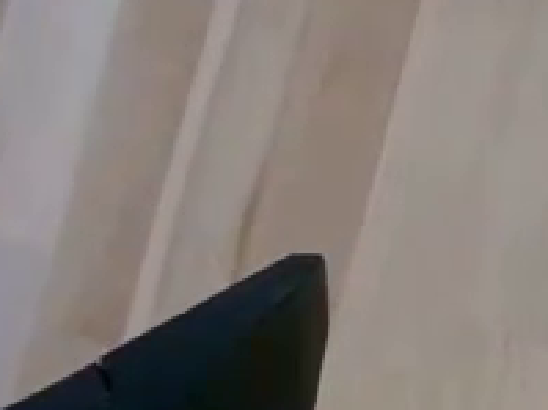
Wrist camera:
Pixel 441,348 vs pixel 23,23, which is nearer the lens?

Pixel 441,348.

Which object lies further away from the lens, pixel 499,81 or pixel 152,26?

Pixel 152,26.

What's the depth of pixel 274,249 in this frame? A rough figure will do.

365 mm.

